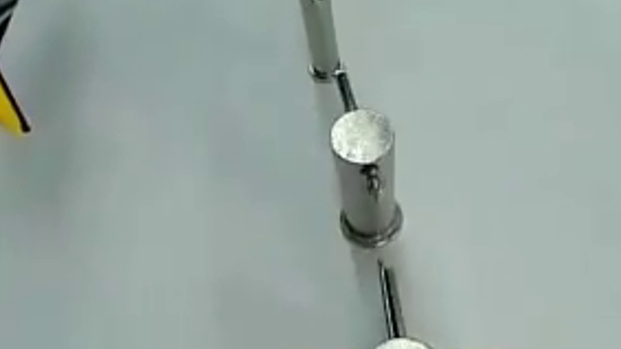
The metal pin at x=360, y=134 has a width of 0.018 m.
The distance between the lens and the metal pin at x=360, y=134 is 0.139 m.
